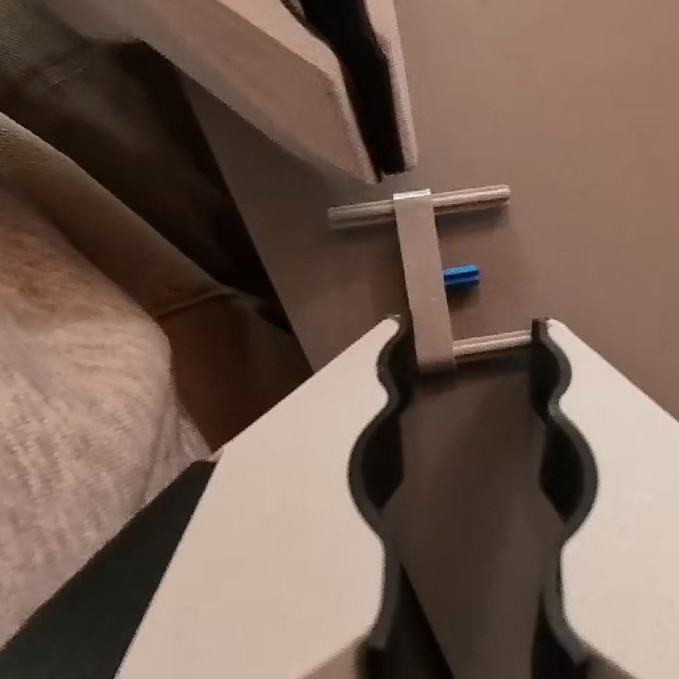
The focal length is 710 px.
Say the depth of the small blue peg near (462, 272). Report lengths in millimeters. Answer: 150
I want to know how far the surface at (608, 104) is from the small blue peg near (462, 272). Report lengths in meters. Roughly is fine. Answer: 0.05
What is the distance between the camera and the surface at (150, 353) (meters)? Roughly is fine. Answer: 0.15
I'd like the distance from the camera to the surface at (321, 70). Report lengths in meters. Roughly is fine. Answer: 0.13
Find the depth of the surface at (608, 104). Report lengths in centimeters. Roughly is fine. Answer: 15
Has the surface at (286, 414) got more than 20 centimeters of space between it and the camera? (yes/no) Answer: No
